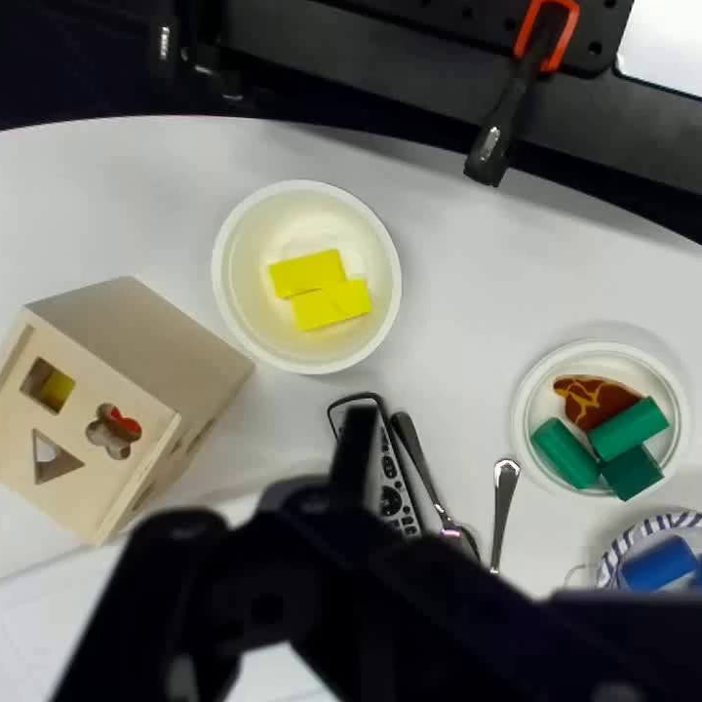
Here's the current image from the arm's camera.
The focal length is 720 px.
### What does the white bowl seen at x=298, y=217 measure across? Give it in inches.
About 6.0 inches

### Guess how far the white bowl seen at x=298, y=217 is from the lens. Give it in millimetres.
About 593 millimetres

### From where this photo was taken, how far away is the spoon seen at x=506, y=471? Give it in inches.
About 25.2 inches

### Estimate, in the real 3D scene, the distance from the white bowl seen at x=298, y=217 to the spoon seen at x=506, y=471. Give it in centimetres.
About 28.5 centimetres

